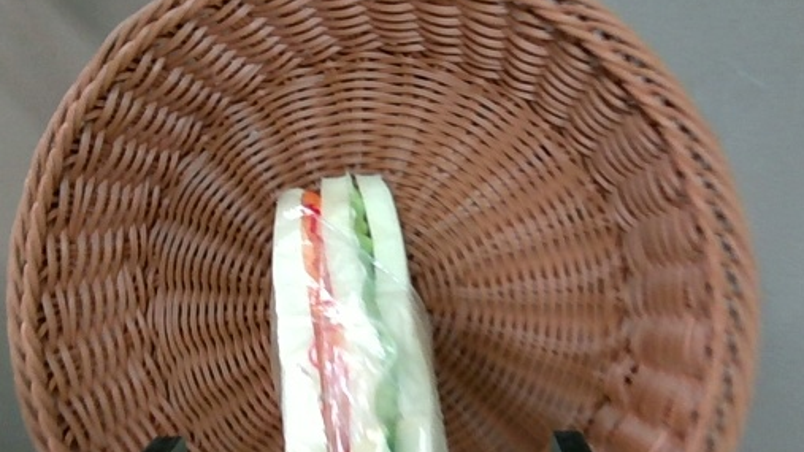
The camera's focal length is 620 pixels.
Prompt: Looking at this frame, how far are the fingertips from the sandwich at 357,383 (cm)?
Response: 3.1cm.

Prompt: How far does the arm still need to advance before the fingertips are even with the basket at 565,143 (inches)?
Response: 4.6in.

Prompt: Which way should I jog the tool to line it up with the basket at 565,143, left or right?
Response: Right.

